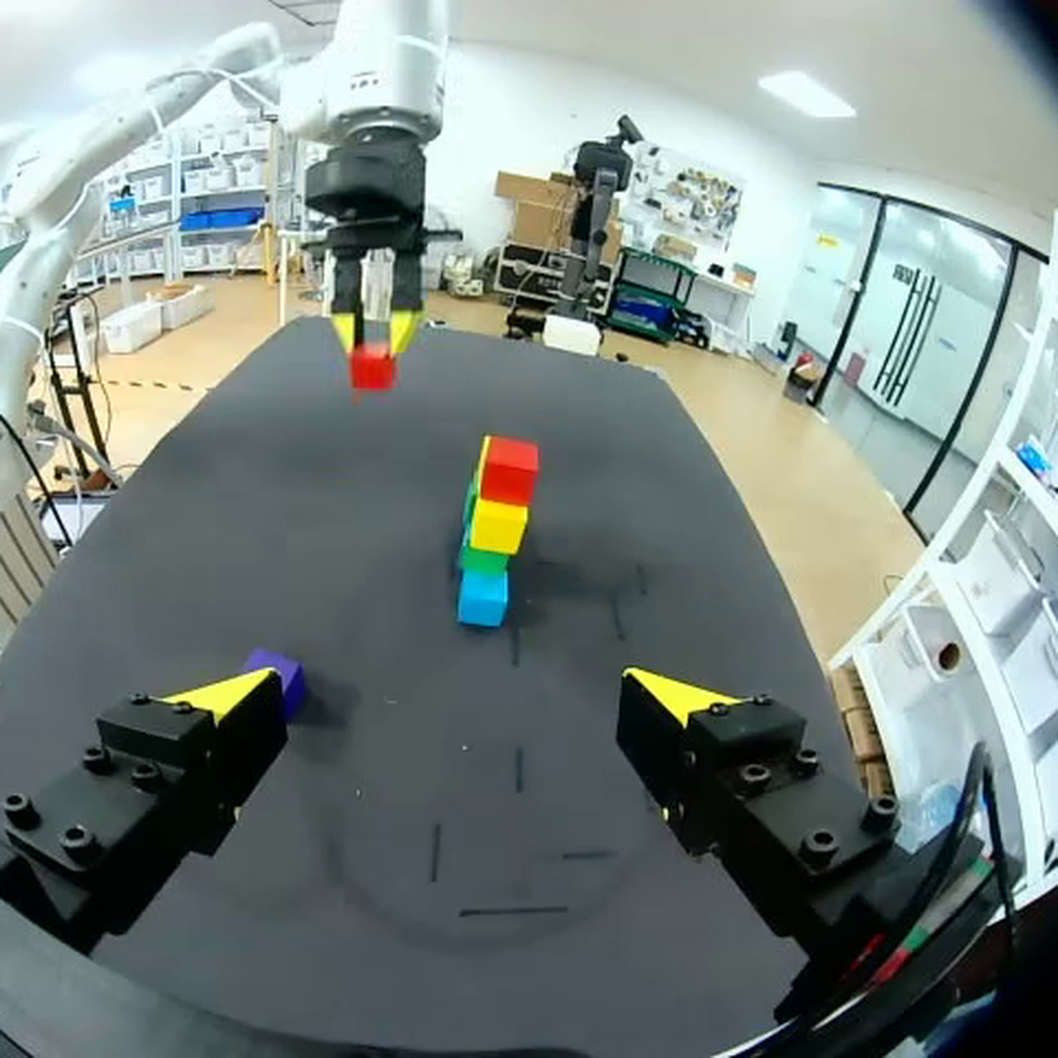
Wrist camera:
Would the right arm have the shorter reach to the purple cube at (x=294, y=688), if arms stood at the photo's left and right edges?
No.
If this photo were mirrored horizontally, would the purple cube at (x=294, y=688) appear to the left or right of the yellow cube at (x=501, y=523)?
Right.
